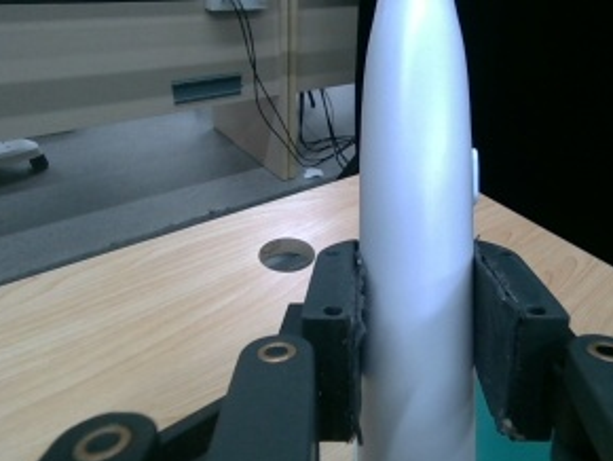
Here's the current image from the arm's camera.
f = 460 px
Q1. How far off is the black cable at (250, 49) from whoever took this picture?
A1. 1368 millimeters

